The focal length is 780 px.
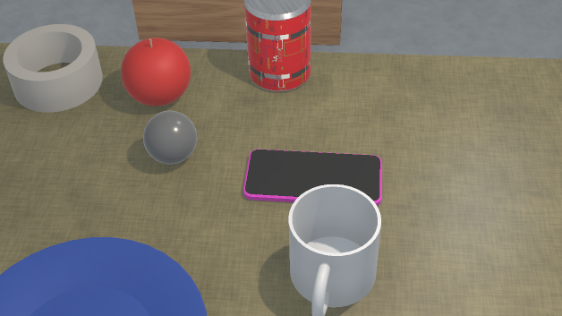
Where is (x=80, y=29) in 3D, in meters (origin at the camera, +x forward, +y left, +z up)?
(0.933, 0.241, 0.155)

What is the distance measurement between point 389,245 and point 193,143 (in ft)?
0.748

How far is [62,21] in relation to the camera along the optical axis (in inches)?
99.07

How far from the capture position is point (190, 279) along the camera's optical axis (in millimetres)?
714

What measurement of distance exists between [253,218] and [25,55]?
0.362 metres

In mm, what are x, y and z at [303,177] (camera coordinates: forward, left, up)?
(811, -23, -20)

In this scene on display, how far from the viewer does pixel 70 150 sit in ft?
2.814

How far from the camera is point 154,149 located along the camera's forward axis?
2.645 feet

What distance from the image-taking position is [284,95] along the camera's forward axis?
2.994 ft

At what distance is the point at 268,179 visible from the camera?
0.810 m

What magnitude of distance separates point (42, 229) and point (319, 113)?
0.327 m

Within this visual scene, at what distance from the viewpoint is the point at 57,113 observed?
0.901 meters

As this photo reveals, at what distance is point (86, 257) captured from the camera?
29.13 inches

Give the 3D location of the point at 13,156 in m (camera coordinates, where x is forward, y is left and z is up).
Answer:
(0.854, 0.294, 0.002)

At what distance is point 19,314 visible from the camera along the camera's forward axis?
0.705 metres
